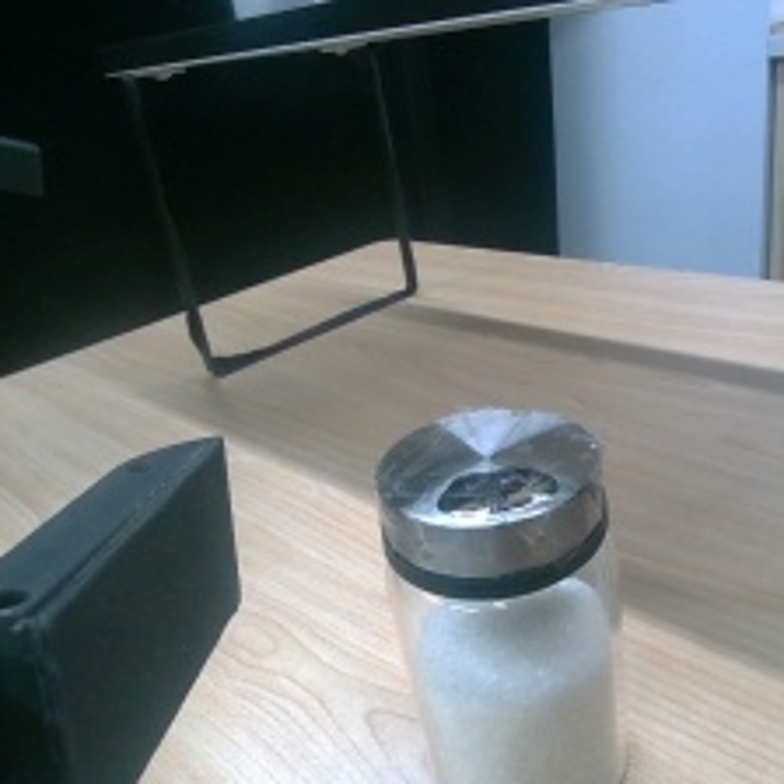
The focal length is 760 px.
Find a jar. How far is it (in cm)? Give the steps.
Location: (505, 621)
Endpoints: (405, 637), (616, 611)
Apparent span = √((616 - 405)² + (637 - 611)²) = 213 px
Actual span ≈ 5.9 cm
Depth = focal length · actual span / apparent span = 760 · 5.9 / 213 = 21.1 cm
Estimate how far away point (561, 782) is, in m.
0.22
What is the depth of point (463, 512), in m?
0.19
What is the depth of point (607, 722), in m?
0.23
